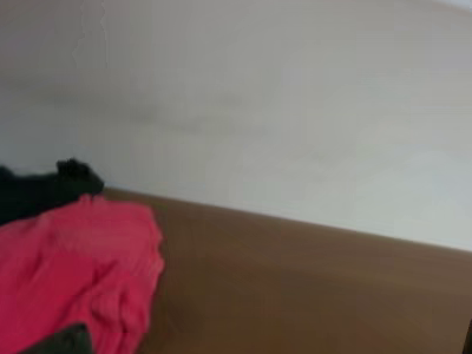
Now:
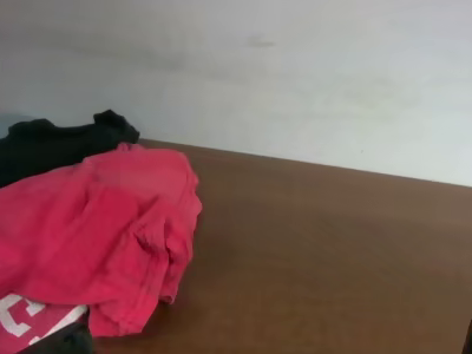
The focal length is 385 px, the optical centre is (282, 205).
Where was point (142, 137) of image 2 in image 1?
[107, 186]
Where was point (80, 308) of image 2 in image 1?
out of view
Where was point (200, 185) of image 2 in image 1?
[163, 241]
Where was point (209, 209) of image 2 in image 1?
[172, 266]
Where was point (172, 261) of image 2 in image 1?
[127, 332]
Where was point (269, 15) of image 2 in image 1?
[242, 76]
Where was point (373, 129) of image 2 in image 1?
[340, 186]
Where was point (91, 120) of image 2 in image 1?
[54, 168]
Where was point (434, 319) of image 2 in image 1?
out of view
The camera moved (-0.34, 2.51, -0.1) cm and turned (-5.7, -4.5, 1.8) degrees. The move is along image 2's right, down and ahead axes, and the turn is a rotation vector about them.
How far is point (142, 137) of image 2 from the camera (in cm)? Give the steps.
Match in image 1: (107, 186)
Lens distortion: small
Without the rotation = (107, 186) rotated by (5.7, 4.5, -1.8) degrees = (140, 153)
Disparity in y = 153 − 137 = 16 px
Pixels from centre = 153 − 205 = -52 px
Depth = (focal length × move down − pixels from centre × move ahead) ÷ disparity = (385 × 2.51 − (-52) × (-0.1)) ÷ 16 = (966.35 − 5.2) ÷ 16 = 961.15 ÷ 16 = 60.1 cm
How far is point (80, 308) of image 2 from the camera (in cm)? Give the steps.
Match in image 1: out of view, so can't triangulate
Depth ≈ 27.2 cm
